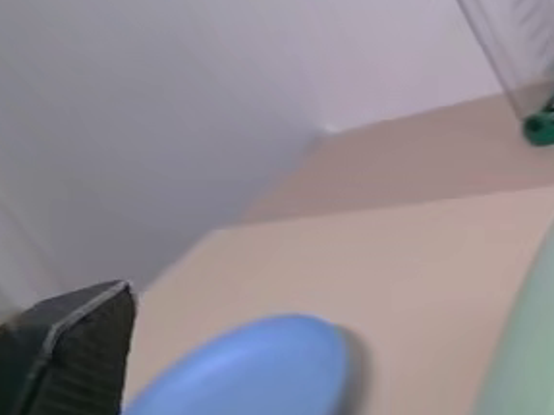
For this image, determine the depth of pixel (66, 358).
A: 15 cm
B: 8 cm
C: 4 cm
B
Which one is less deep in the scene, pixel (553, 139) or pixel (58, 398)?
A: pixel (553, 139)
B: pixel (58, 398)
B
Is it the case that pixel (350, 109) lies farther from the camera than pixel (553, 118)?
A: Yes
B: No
A
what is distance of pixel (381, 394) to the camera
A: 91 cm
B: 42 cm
B
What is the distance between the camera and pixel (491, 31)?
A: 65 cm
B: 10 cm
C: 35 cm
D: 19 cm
A
